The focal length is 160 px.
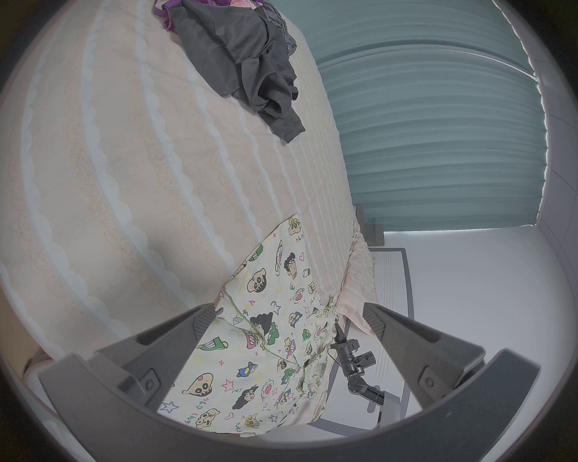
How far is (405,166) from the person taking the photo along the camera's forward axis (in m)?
1.154

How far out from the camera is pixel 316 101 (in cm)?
63.7

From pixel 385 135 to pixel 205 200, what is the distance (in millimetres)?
1515

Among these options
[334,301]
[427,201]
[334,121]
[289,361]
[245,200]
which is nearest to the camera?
[245,200]

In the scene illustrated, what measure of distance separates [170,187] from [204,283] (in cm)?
12.3

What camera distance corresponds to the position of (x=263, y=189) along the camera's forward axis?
0.283m

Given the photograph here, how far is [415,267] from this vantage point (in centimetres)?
109.5

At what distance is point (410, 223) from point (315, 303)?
165.9cm

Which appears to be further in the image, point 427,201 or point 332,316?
point 427,201

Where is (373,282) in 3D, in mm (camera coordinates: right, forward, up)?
(647, 1067, -390)

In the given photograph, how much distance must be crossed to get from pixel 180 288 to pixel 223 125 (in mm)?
237

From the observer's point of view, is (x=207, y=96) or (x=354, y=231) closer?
(x=207, y=96)

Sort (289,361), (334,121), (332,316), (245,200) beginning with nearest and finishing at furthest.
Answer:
(245,200)
(289,361)
(332,316)
(334,121)

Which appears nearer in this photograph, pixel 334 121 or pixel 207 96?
pixel 207 96

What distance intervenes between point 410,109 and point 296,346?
5.552 ft

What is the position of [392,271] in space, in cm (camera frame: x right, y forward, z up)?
(88.5, 115.3, -34.0)

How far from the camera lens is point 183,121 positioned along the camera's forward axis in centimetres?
14.9

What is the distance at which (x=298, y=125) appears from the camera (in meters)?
0.357

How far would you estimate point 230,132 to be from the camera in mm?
215

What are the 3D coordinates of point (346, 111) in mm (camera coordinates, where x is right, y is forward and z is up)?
(504, 1084, 1027)

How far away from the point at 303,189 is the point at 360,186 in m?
1.294

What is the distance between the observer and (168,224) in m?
0.145

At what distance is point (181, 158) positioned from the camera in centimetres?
15.5
